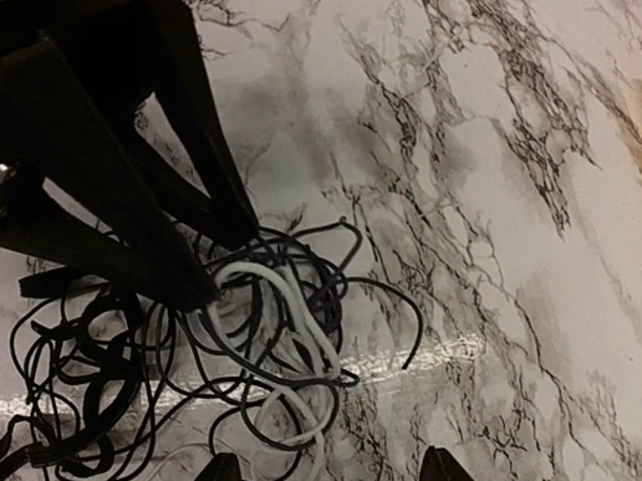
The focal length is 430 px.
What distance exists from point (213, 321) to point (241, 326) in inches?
0.50

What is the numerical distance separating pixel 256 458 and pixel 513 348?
12.4 centimetres

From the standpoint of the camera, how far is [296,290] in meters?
0.178

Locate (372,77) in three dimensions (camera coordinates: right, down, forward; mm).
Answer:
(28, -88, 220)

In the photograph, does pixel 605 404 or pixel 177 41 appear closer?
pixel 177 41

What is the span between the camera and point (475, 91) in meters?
0.222

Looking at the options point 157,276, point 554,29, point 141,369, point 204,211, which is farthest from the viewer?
point 554,29

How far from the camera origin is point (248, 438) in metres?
0.164

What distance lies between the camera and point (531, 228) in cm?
19.9

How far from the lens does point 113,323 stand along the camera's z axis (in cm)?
17.1

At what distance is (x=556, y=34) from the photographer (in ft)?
0.802

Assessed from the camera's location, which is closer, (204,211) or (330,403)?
(204,211)

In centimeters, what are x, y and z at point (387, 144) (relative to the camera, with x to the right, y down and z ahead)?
(3.3, -4.8, 20.8)

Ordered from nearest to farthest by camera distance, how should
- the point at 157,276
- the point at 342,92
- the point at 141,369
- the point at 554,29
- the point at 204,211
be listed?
the point at 157,276 → the point at 204,211 → the point at 141,369 → the point at 342,92 → the point at 554,29

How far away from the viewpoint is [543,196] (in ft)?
0.670

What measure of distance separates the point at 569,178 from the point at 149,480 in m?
0.259

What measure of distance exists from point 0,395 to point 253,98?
0.199 metres

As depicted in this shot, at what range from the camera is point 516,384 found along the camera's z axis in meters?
0.175

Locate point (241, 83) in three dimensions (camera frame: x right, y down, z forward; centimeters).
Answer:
(-4.2, -8.3, 21.5)

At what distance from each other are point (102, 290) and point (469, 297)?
0.165 metres

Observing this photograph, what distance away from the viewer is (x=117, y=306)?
16.1 centimetres

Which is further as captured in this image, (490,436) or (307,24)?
(307,24)

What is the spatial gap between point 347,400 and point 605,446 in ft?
0.452
